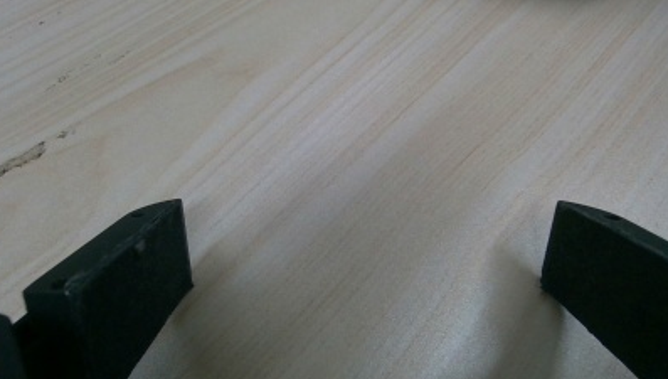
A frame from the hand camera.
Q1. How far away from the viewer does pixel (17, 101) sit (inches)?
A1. 4.9

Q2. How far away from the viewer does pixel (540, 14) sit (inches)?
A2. 5.7

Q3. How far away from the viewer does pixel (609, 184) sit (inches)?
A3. 4.4

